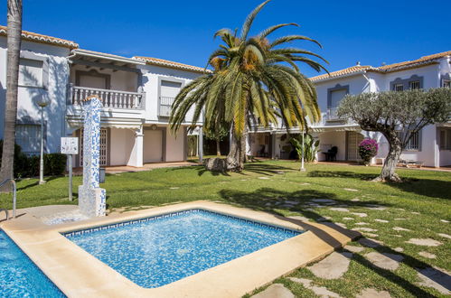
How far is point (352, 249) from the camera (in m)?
5.559
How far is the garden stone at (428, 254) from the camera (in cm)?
518.8
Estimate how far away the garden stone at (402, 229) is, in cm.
680.3
